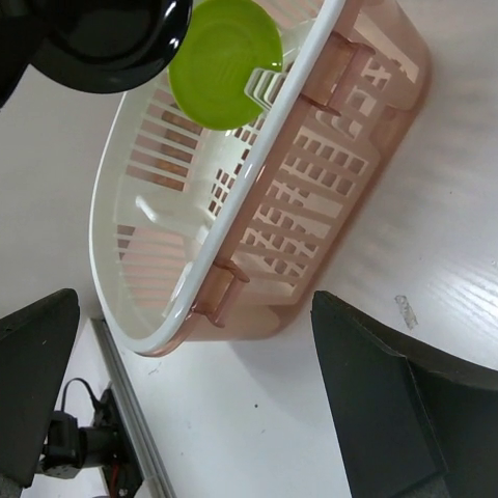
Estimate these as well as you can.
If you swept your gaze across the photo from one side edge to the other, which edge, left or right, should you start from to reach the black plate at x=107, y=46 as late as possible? right
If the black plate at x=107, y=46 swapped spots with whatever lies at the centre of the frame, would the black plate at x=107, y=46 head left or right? right
